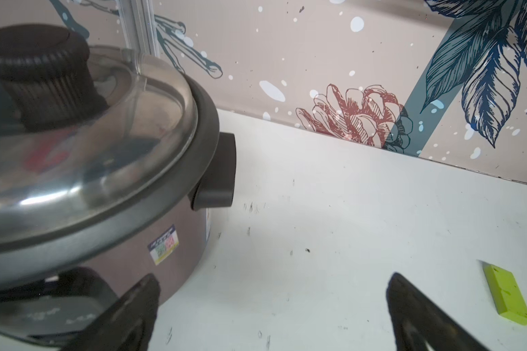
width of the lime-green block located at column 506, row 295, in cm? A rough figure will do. ~4 centimetres
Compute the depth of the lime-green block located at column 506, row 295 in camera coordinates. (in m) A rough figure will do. ~0.30 metres
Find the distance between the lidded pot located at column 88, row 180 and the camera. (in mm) ~112 millimetres
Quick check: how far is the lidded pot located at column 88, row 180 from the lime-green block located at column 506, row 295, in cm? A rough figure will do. ~47 centimetres
